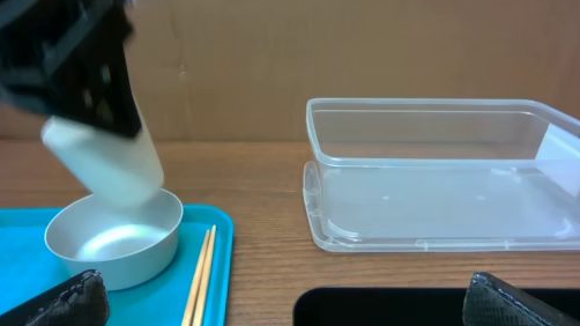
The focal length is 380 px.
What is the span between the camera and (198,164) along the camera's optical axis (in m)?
0.560

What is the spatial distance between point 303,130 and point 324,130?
5.09 inches

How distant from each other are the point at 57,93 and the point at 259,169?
1.159 ft

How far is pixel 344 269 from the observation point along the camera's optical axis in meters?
0.367

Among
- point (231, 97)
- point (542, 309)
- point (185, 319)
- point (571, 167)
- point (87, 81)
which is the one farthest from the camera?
point (231, 97)

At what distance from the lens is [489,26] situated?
55.3 cm

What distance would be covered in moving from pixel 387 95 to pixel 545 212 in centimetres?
29.2

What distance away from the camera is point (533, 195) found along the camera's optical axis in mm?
369

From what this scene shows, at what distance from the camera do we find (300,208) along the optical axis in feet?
1.505

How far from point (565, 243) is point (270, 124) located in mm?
422

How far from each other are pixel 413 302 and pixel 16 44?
0.304 m

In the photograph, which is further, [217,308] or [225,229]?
[225,229]

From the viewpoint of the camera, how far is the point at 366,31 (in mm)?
556

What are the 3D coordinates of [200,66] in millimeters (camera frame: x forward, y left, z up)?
(579, 140, 151)

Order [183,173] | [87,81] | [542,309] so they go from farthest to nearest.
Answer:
[183,173] > [87,81] > [542,309]

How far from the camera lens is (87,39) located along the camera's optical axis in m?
0.212

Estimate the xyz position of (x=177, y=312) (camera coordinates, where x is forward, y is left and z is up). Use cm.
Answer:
(31.3, 9.4, -12.5)

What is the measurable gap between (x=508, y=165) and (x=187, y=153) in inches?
17.45

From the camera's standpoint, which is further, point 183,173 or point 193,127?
point 193,127

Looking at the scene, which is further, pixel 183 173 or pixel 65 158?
pixel 183 173

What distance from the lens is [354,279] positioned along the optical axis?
0.356m

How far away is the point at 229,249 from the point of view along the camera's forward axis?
1.209ft

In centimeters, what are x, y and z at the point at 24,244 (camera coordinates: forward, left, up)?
(38.6, 27.7, -8.5)
